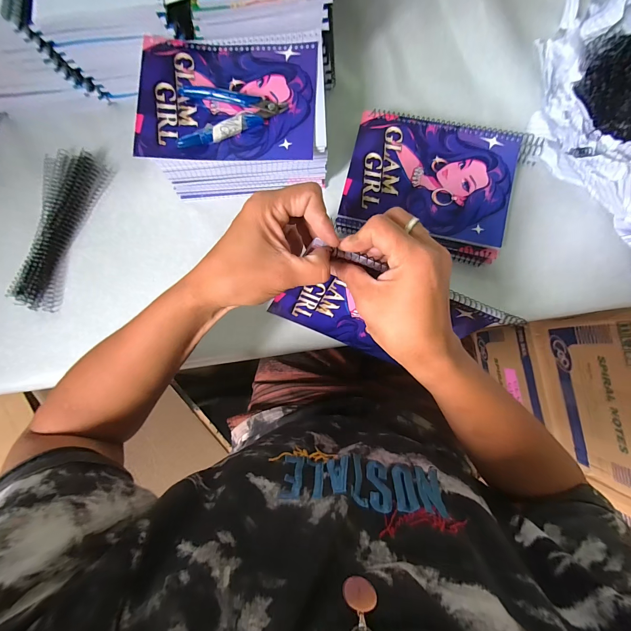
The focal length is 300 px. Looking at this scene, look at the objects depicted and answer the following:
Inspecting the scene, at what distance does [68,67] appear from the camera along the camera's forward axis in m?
0.381

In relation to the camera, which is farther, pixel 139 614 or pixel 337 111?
pixel 337 111

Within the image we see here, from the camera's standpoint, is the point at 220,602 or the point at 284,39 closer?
the point at 220,602

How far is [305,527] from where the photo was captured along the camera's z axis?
190mm

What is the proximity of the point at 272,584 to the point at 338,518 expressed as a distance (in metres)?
0.053

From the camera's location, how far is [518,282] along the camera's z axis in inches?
14.90

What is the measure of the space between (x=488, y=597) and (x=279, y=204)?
0.836 feet

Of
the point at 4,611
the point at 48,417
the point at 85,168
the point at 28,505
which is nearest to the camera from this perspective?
the point at 4,611

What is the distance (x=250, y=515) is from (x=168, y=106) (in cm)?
41.0

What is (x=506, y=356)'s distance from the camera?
31.74 inches

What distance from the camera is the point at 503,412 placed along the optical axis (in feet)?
0.760

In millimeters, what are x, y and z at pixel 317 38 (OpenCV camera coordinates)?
(2, -317, 343)

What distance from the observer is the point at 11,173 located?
429 mm

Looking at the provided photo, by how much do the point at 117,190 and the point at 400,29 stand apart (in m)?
0.468

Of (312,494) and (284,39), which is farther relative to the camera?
(284,39)

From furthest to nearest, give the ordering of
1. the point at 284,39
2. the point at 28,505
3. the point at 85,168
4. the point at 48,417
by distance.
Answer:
the point at 85,168, the point at 284,39, the point at 48,417, the point at 28,505

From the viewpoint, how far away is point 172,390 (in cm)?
58.2

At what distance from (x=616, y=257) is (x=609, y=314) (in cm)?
22.5

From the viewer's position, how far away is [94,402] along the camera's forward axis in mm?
237

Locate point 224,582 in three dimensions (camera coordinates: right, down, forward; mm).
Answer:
(-48, 139, 156)

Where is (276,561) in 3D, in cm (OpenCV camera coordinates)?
(-2.2, 13.9, 17.0)

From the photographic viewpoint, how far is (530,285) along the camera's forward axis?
376 mm

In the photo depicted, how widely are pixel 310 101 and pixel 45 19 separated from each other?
308 millimetres
